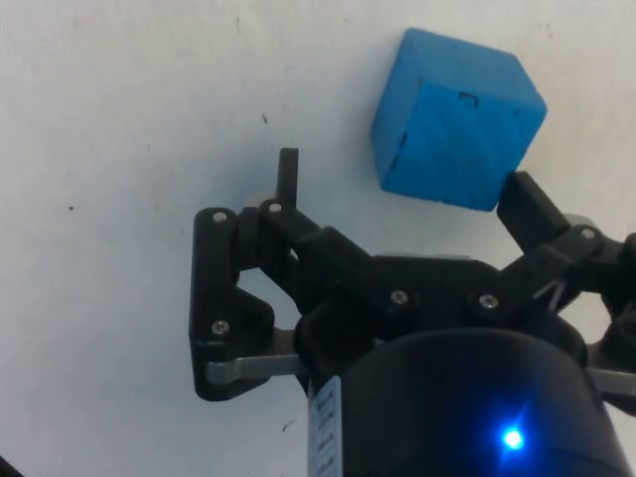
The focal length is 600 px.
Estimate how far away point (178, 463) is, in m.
0.470
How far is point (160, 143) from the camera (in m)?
0.284
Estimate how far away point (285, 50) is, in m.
0.256
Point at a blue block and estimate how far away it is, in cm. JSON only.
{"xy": [459, 119], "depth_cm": 22.1}
